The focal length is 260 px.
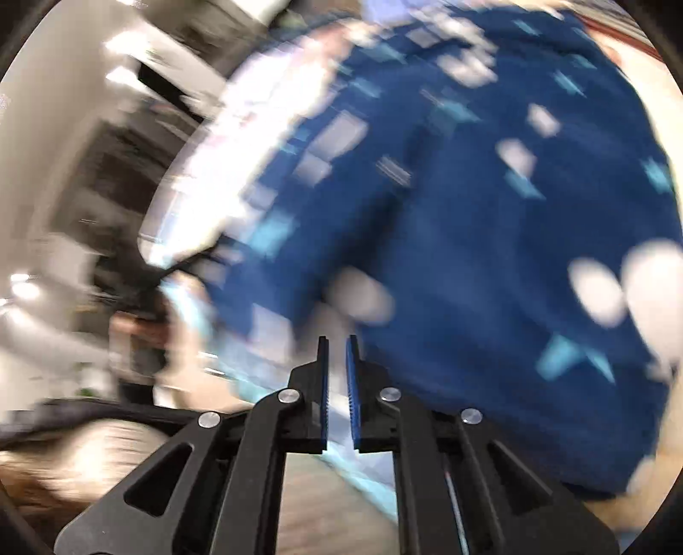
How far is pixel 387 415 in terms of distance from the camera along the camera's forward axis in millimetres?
74

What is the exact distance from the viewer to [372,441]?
6.6 cm

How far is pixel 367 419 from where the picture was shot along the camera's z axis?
7.3cm

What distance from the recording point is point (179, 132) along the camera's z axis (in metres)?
3.06

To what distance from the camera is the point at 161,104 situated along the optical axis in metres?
2.63

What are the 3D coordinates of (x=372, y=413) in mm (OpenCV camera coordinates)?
(11, 43, 76)

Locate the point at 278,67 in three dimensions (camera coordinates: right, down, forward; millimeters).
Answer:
(-210, -738, 675)

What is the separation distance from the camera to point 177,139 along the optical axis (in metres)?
3.16

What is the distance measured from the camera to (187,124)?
306.2 cm

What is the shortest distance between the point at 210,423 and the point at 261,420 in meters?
0.02

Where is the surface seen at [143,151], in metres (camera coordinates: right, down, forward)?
(-3.335, -2.184, 3.160)

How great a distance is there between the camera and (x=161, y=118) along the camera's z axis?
2.79 meters

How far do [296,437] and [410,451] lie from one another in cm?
3.2

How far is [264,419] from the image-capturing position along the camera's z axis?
67 mm

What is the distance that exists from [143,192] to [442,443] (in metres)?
5.40
